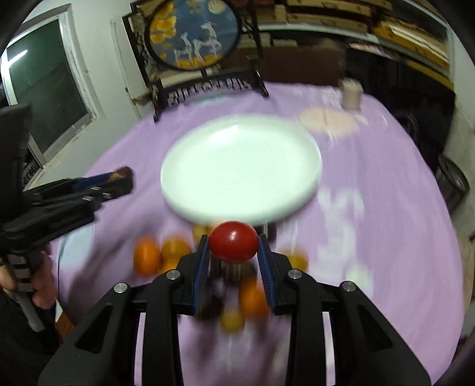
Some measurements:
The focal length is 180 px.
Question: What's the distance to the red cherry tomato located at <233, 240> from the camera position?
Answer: Approximately 10.8 cm.

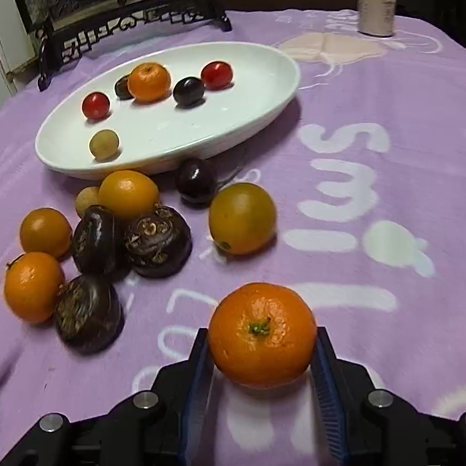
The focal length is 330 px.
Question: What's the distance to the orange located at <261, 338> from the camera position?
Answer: Approximately 10.1 cm.

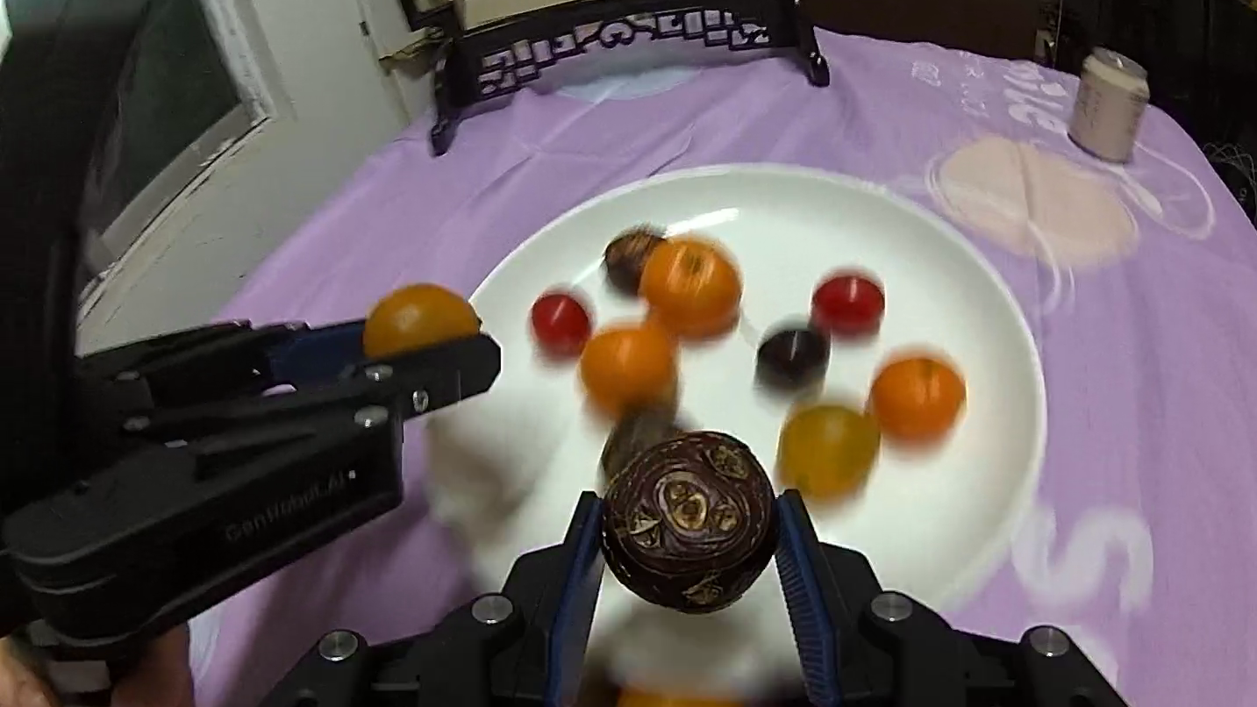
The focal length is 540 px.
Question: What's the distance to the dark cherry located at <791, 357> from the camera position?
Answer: Approximately 21.0 cm.

